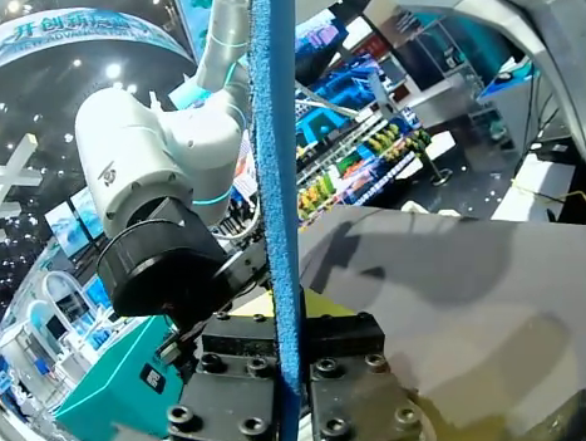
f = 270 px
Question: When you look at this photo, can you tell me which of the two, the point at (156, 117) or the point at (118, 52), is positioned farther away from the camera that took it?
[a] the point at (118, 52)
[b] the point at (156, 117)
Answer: a

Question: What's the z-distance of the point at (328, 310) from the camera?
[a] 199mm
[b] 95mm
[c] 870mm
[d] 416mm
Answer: b

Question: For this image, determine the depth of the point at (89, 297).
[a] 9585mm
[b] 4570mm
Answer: b

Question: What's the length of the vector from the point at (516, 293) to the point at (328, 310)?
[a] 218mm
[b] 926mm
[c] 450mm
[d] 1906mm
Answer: a

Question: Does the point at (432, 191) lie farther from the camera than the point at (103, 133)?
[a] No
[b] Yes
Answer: b

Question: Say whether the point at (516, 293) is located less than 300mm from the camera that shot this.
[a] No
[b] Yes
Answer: b

